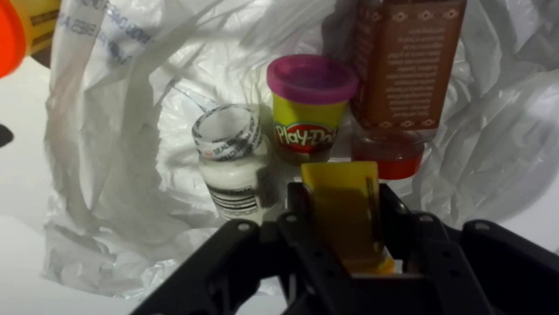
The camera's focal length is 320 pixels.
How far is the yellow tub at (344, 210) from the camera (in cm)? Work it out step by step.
True span ≈ 2.9 cm
Edges: (316, 224), (379, 213)
Span in pixels = sqrt((379 - 316)^2 + (224 - 213)^2) = 64 px
Distance from the camera = focal length * true span / span in pixels = 320 * 2.9 / 64 = 14.5 cm
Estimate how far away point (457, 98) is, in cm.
20.9
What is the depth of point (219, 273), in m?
0.095
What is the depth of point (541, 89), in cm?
19.6
